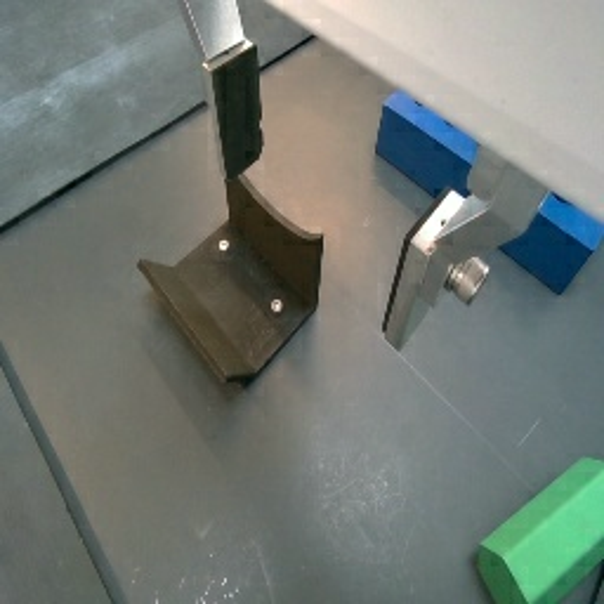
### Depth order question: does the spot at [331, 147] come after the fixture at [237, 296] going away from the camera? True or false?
true

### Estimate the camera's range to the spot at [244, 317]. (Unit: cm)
~32.8 centimeters

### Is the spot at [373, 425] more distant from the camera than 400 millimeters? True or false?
false

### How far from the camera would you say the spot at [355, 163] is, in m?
~0.435 meters

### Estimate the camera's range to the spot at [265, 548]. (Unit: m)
~0.253 meters

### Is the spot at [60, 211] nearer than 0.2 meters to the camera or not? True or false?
false

